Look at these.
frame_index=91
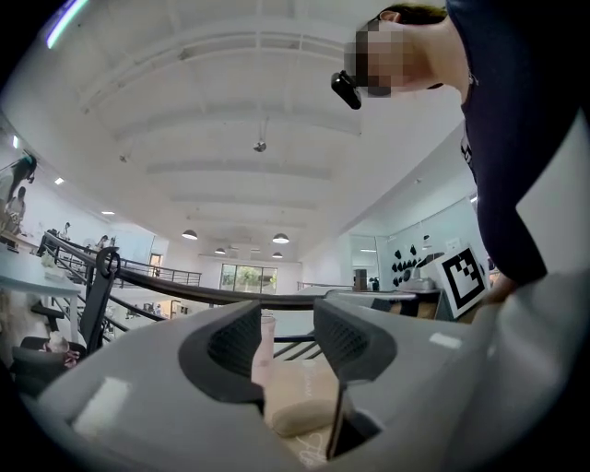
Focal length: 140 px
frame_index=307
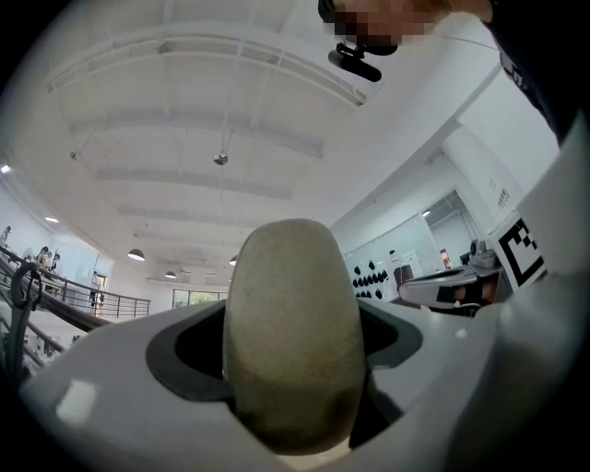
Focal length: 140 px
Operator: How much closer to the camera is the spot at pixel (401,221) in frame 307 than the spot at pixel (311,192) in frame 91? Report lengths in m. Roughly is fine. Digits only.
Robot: 1.5
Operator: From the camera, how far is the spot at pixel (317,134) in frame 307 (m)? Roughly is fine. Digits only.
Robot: 2.3
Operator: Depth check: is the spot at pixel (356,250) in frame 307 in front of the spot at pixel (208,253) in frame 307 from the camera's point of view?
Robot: yes
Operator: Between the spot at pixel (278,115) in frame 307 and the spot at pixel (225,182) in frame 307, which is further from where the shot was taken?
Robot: spot at pixel (225,182) in frame 307
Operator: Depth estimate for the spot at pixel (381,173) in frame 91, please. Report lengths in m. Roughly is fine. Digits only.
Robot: 1.7
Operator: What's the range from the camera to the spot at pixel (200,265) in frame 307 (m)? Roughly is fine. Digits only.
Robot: 5.9
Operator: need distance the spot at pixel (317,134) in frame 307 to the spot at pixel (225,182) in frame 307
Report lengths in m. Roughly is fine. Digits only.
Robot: 2.3
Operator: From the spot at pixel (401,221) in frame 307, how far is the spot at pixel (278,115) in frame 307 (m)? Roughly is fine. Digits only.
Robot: 3.5
